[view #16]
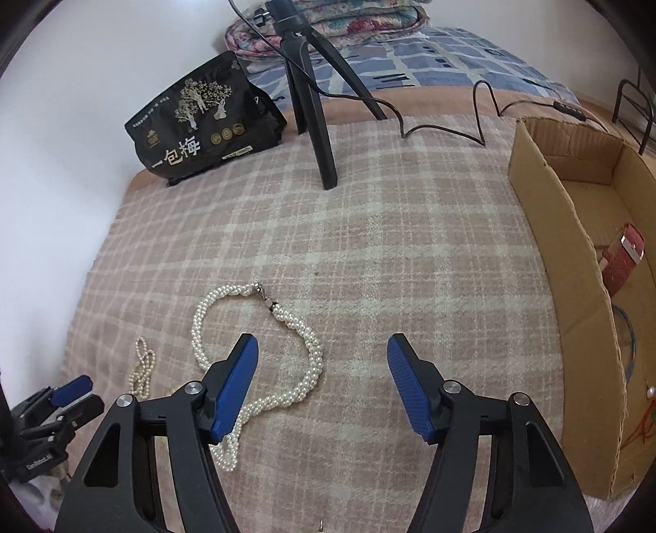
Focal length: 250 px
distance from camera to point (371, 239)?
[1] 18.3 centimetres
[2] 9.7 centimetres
[1] 18.3 centimetres
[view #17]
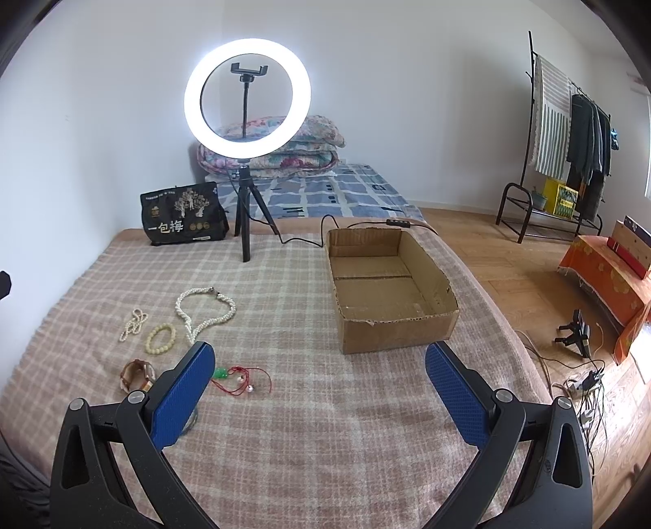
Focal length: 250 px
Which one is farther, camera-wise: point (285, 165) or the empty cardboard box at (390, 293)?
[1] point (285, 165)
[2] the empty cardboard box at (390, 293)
[1] point (285, 165)
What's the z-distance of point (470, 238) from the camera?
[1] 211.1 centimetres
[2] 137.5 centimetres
[2] 137.5 centimetres
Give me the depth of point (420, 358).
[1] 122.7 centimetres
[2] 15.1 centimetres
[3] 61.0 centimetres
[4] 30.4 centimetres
[4] 30.4 centimetres
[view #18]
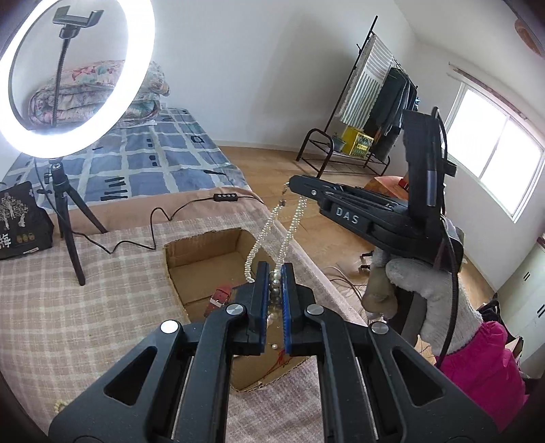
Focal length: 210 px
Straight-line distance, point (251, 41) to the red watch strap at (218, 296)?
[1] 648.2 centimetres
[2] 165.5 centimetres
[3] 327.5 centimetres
[2] 165.5 centimetres
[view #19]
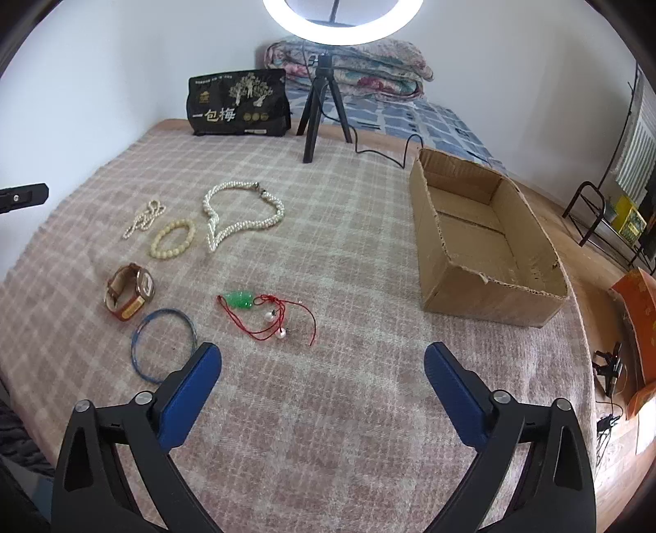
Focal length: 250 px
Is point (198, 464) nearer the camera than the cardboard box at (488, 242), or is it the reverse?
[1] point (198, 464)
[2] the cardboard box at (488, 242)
[1] point (198, 464)
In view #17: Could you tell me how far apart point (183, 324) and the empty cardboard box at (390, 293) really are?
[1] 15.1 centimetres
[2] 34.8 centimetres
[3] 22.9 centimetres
[2] 34.8 centimetres
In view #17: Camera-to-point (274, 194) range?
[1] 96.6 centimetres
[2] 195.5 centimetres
[1] 96.6 centimetres
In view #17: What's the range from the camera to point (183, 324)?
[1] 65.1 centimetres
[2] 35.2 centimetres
[2] 35.2 centimetres
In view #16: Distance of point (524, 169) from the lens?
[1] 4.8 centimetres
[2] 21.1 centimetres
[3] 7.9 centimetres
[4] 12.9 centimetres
[4] 12.9 centimetres
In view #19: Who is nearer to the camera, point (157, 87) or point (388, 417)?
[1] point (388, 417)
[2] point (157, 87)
[1] point (388, 417)
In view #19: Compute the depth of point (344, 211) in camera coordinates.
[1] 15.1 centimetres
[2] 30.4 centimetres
[2] 30.4 centimetres
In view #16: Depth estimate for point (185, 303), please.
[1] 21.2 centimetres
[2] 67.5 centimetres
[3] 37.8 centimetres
[1] 21.2 centimetres
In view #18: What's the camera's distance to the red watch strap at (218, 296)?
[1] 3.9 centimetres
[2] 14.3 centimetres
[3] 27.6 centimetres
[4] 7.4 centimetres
[3] 27.6 centimetres
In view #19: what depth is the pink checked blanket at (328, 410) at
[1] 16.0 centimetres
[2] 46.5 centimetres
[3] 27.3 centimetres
[1] 16.0 centimetres
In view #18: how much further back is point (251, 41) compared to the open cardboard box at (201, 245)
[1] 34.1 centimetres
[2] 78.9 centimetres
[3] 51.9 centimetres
[2] 78.9 centimetres
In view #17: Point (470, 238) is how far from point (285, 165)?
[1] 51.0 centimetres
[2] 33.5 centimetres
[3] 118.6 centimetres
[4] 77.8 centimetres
[3] 118.6 centimetres
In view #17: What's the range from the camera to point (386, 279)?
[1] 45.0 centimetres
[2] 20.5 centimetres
[1] 45.0 centimetres
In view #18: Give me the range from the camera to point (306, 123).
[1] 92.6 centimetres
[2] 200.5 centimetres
[2] 200.5 centimetres
